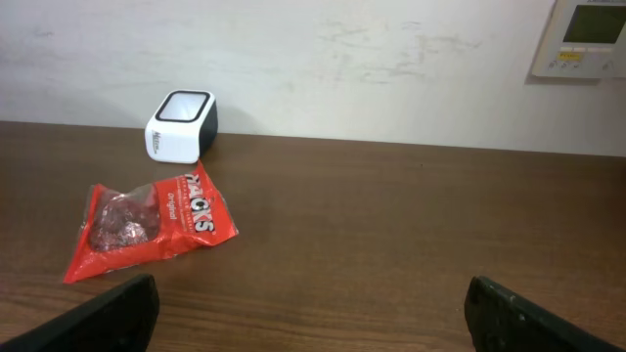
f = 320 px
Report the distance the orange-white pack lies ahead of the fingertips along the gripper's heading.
Close to 21.0cm.
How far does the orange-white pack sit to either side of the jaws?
That's 17.2cm to the left.
